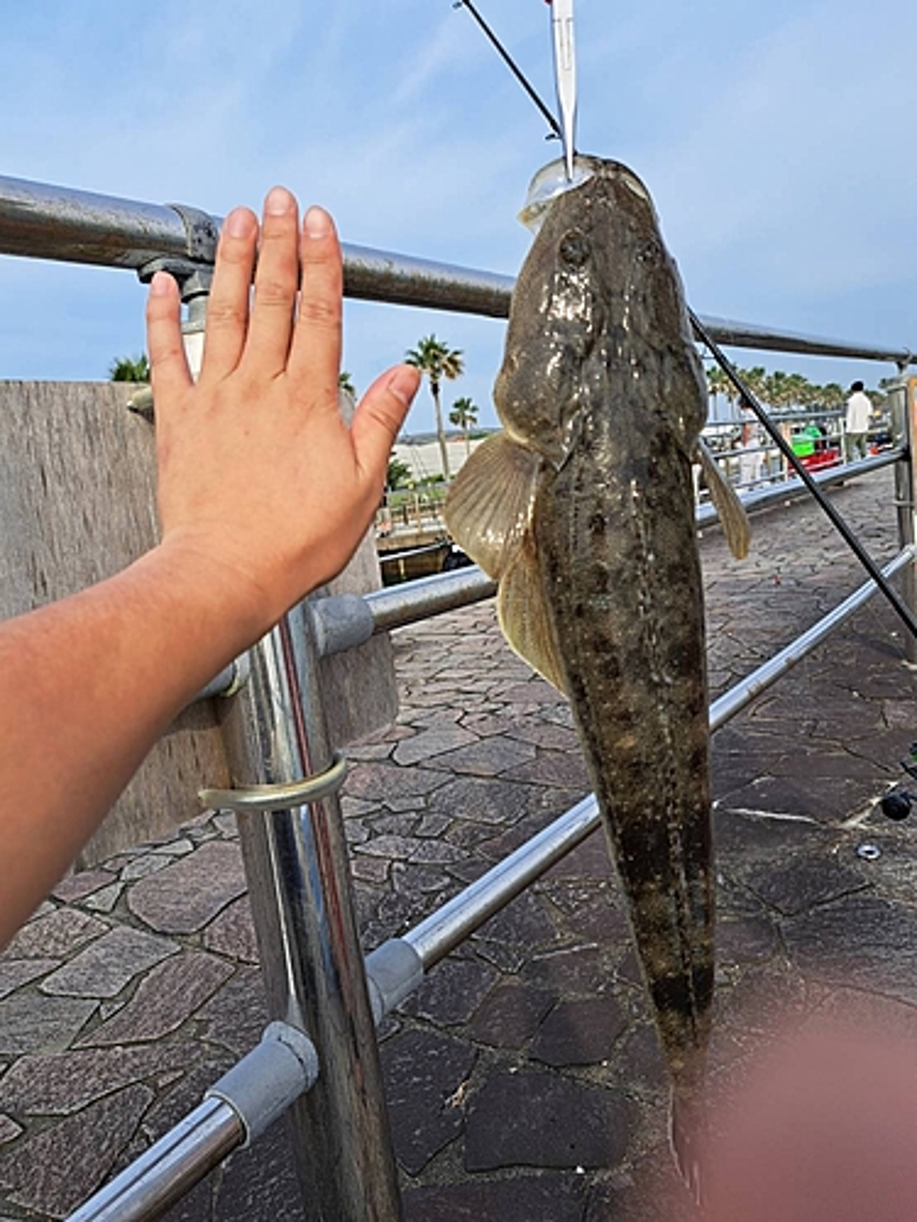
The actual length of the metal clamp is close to 10.9 cm.
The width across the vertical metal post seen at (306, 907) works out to 7.8 cm.
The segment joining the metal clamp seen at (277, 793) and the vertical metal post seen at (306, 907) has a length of 10.2 cm.
